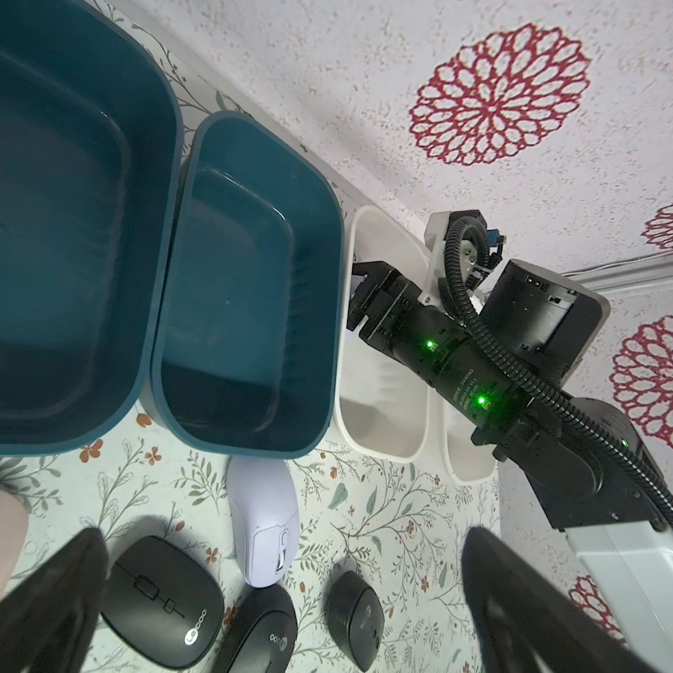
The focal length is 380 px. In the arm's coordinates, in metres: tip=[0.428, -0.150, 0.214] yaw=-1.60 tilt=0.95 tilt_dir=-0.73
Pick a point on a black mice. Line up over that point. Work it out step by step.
Black mice: pixel (164, 597)
Spot straight below the gripper: (77, 466)
Gap right in the image ≈ 0.053 m
Gap up in the image ≈ -0.080 m
Image right, in the arm's axes = (cos(yaw), sin(yaw)) = (cos(-1.60), sin(-1.60)) = (-0.029, -1.000)
Image up, in the arm's axes = (-sin(yaw), cos(yaw)) = (1.000, -0.029)
Move = gap right × image right + gap up × image up = 0.053 × (-0.029, -1.000) + (-0.080) × (1.000, -0.029) = (-0.082, -0.051) m
Target = tip + move = (0.428, -0.150) + (-0.082, -0.051) = (0.346, -0.201) m
Length of the move = √((-0.082)² + (-0.051)²) = 0.097 m
Already lined up (within 0.02 m)? 0.097 ≥ 0.02, so no
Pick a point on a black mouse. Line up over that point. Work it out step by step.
Black mouse: pixel (355, 611)
Spot straight below the gripper: (77, 466)
Gap right in the image ≈ 0.249 m
Gap up in the image ≈ -0.144 m
Image right, in the arm's axes = (cos(yaw), sin(yaw)) = (cos(-1.60), sin(-1.60)) = (-0.029, -1.000)
Image up, in the arm's axes = (-sin(yaw), cos(yaw)) = (1.000, -0.029)
Move = gap right × image right + gap up × image up = 0.249 × (-0.029, -1.000) + (-0.144) × (1.000, -0.029) = (-0.151, -0.245) m
Target = tip + move = (0.428, -0.150) + (-0.151, -0.245) = (0.277, -0.395) m
Length of the move = √((-0.151)² + (-0.245)²) = 0.288 m
Already lined up (within 0.02 m)? 0.288 ≥ 0.02, so no
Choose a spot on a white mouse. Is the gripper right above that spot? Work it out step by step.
White mouse: pixel (261, 494)
Spot straight below the gripper: (77, 466)
Gap right in the image ≈ 0.131 m
Gap up in the image ≈ -0.029 m
Image right, in the arm's axes = (cos(yaw), sin(yaw)) = (cos(-1.60), sin(-1.60)) = (-0.029, -1.000)
Image up, in the arm's axes = (-sin(yaw), cos(yaw)) = (1.000, -0.029)
Move = gap right × image right + gap up × image up = 0.131 × (-0.029, -1.000) + (-0.029) × (1.000, -0.029) = (-0.033, -0.130) m
Target = tip + move = (0.428, -0.150) + (-0.033, -0.130) = (0.395, -0.280) m
Length of the move = √((-0.033)² + (-0.130)²) = 0.134 m
Lined up (within 0.02 m)? 0.134 ≥ 0.02, so no
